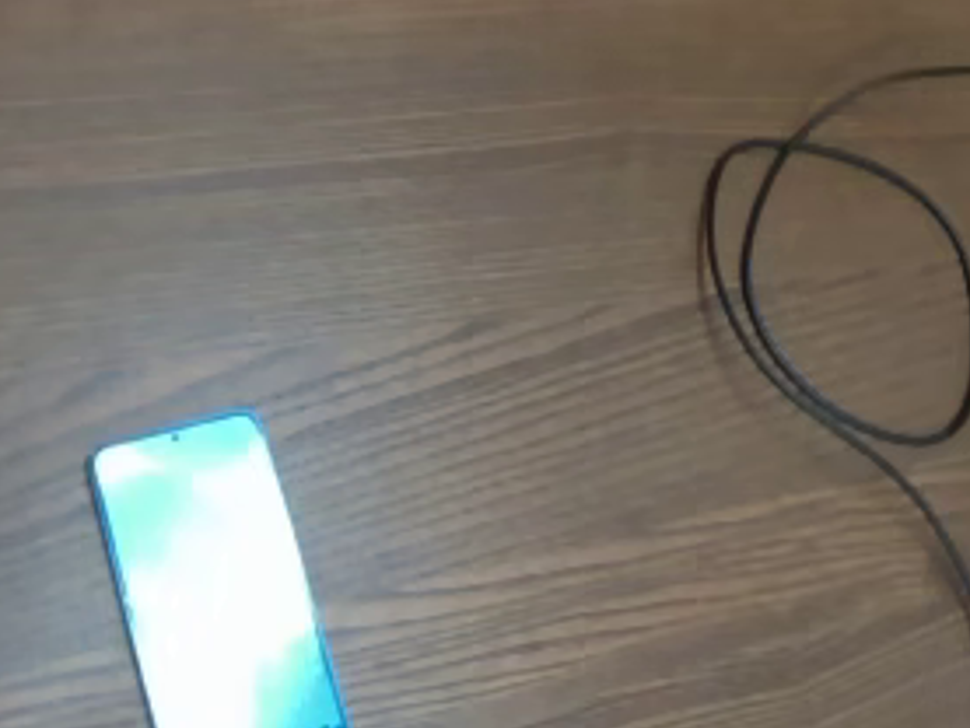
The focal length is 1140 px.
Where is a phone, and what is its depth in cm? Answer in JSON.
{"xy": [218, 610], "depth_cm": 48.1}
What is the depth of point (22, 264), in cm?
51.0
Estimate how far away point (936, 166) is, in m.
0.750
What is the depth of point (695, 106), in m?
0.691
